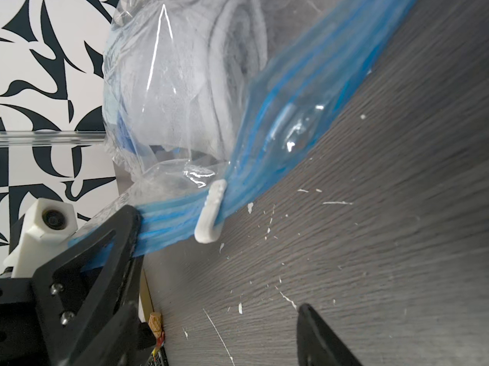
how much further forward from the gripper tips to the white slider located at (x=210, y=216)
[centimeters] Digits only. 3.8
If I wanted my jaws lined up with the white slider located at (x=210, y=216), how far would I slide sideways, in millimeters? left by 10
